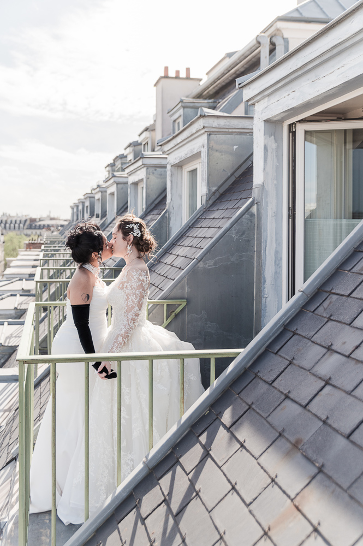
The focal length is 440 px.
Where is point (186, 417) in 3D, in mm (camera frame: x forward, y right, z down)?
(2320, 29, 754)

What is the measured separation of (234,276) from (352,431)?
3.11 metres

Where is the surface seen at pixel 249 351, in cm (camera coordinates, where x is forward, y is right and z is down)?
(244, 37, 43)

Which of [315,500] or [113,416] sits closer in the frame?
[315,500]

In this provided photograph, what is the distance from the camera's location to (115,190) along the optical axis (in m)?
15.4

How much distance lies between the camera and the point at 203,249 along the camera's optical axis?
4.60 m

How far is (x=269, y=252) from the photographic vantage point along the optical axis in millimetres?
4574

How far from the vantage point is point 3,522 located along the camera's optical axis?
10.1 feet

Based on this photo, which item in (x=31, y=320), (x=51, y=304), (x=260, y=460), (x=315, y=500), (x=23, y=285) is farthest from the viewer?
(x=23, y=285)

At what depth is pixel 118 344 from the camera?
332 cm

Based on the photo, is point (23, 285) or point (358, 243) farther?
point (23, 285)

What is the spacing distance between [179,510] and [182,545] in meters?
0.18

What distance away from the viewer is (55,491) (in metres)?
2.42

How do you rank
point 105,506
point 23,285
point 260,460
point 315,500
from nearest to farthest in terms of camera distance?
point 315,500 → point 260,460 → point 105,506 → point 23,285

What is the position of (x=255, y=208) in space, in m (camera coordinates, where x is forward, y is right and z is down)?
(4.64, 0.77, -0.67)

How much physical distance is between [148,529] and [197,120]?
5491mm

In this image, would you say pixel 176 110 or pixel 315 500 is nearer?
pixel 315 500

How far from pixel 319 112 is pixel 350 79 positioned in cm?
91

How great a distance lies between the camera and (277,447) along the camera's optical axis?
1799mm

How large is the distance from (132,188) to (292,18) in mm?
8254

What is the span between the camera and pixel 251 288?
4.72 meters

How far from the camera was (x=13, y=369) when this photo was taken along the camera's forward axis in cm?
707

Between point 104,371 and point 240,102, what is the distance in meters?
7.06
